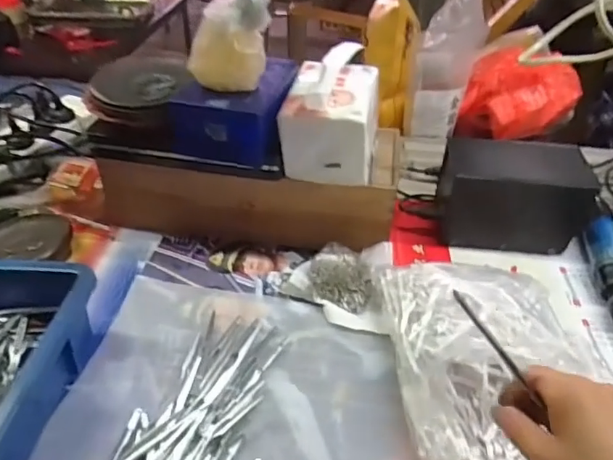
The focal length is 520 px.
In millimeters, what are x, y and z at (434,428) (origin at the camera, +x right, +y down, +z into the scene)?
(101, 155, 402)

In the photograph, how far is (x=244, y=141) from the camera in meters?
0.505

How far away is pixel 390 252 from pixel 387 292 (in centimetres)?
8.5

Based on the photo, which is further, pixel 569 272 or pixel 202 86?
pixel 569 272

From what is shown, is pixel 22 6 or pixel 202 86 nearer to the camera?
pixel 202 86

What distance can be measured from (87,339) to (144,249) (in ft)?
0.452

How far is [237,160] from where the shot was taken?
1.689 ft

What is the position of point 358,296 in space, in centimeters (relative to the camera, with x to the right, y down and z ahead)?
(5.5, 7.0, 54.4)

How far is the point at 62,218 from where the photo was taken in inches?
24.04

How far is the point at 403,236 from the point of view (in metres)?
0.647

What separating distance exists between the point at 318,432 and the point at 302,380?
0.173 feet

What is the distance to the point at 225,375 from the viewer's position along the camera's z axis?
465 mm

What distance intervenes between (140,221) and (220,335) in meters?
0.211

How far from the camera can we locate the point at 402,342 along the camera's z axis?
0.453 meters

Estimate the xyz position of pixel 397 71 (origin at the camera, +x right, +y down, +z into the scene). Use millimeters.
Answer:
(154, -266, 863)

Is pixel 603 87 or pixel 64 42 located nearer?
pixel 64 42

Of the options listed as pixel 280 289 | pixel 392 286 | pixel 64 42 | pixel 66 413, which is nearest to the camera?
pixel 66 413

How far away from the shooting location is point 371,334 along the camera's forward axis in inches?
20.28

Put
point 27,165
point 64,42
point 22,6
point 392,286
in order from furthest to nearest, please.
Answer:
point 22,6
point 64,42
point 27,165
point 392,286

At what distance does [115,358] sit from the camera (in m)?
0.483

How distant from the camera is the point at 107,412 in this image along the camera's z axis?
1.420 feet

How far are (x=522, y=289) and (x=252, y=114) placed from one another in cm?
30.1

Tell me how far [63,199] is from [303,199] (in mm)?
294
